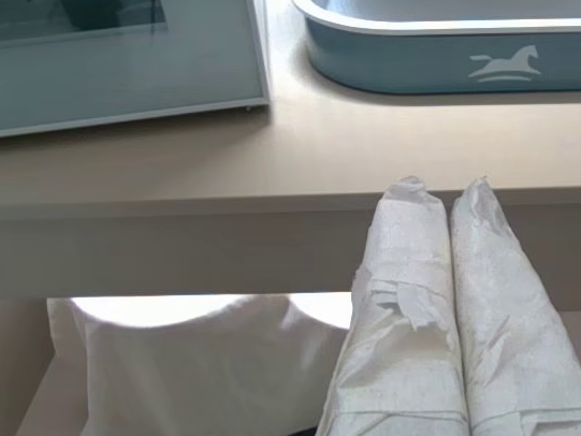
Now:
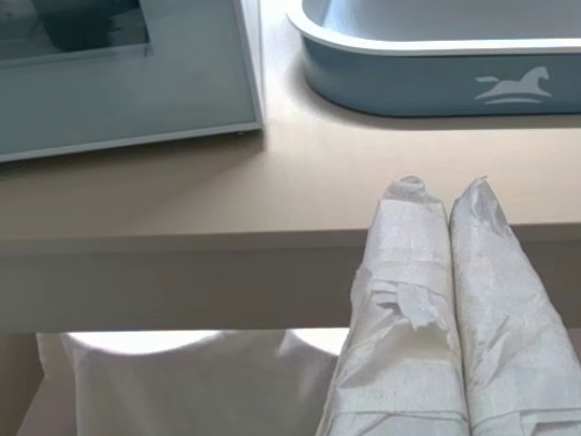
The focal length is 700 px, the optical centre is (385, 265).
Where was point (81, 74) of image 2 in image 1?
[99, 50]
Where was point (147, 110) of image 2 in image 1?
[161, 85]
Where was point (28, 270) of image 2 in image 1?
[49, 233]
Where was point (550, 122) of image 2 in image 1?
[539, 99]
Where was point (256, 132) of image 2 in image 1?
[262, 107]
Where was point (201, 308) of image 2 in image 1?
[211, 272]
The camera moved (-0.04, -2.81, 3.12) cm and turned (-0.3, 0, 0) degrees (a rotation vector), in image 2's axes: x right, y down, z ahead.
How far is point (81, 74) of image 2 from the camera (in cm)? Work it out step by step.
Match in image 1: (99, 50)
Lens distortion: small
Corrected for the turn = (99, 50) rotated by (0.3, 0, 0) degrees = (99, 46)
Shift in y = 46 − 74 = -28 px
Pixels from centre = 46 − 265 = -219 px
Depth = (focal length × move down − pixels from centre × move ahead) / shift = (700 × (-2.81) − (-219) × 3.12) / (-28) = (-1967 − (-683.28)) / (-28) = -1283.72 / (-28) = 45.8 cm
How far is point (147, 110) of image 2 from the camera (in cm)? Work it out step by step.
Match in image 1: (161, 85)
Lens distortion: small
Corrected for the turn = (161, 85) rotated by (0.3, 0, 0) degrees = (161, 81)
Shift in y = 81 − 110 = -29 px
Pixels from centre = 81 − 265 = -184 px
Depth = (focal length × move down − pixels from centre × move ahead) / shift = (700 × (-2.81) − (-184) × 3.12) / (-29) = (-1967 − (-574.08)) / (-29) = -1392.92 / (-29) = 48.0 cm
